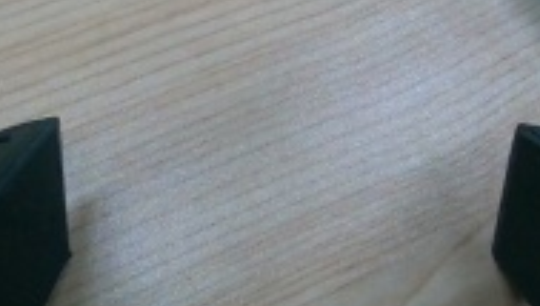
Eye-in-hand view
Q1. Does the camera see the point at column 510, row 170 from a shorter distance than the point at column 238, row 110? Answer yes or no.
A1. yes

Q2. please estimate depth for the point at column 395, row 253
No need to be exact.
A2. 105 mm

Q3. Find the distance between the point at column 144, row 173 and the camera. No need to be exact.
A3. 108 mm

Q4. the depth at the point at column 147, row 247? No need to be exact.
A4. 102 mm

